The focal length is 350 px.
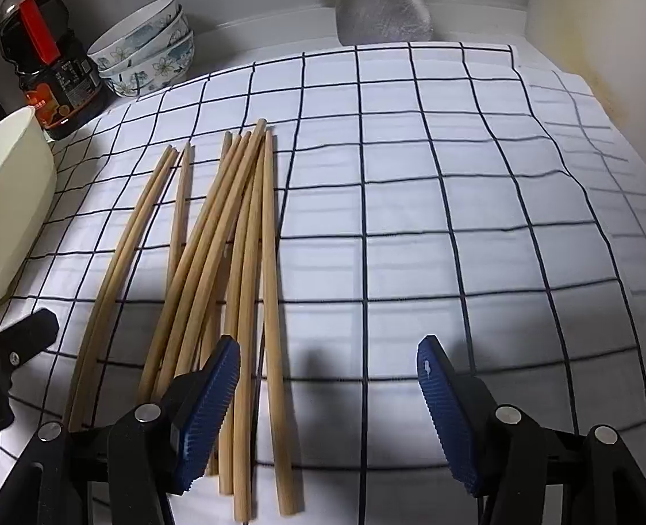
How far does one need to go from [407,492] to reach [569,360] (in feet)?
0.307

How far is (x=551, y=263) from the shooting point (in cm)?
15.8

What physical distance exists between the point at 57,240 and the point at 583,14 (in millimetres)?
518

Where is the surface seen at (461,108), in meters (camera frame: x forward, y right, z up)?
(0.242, 0.108, 0.120)

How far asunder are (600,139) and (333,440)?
29.2cm

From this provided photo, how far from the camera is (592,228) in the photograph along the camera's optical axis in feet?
0.526

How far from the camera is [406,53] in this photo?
0.861 ft

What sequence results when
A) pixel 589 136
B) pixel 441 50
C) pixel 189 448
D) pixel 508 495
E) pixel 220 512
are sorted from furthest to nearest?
pixel 441 50 > pixel 589 136 > pixel 220 512 > pixel 189 448 > pixel 508 495

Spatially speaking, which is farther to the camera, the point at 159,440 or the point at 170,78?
the point at 170,78

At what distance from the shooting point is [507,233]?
17.3 centimetres

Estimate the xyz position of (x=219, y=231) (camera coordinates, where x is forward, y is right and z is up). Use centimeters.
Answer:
(19.5, -5.9, 1.7)

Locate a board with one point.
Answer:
[631, 15]

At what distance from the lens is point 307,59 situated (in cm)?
27.9

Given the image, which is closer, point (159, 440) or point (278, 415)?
point (159, 440)

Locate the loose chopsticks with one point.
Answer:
[234,273]

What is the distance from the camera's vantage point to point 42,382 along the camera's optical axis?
0.531ft

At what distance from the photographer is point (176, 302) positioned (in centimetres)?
17.4

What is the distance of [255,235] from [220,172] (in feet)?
0.224

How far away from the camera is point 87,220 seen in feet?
0.780
